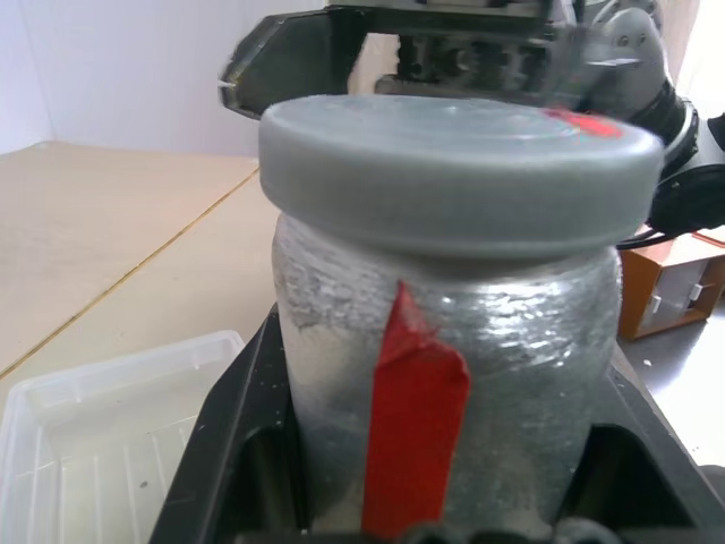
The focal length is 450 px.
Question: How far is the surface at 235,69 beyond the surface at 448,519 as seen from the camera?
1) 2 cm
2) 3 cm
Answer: 2

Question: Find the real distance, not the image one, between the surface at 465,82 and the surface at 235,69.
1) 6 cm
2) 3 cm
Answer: 1

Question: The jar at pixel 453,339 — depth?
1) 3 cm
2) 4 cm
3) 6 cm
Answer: 3

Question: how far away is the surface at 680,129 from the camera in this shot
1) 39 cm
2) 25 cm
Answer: 2

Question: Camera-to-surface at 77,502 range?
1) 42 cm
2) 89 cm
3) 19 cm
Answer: 3

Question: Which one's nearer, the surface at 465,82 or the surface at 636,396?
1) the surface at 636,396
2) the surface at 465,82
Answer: 1

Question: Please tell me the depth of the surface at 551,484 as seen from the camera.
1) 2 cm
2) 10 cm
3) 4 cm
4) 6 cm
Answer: 4

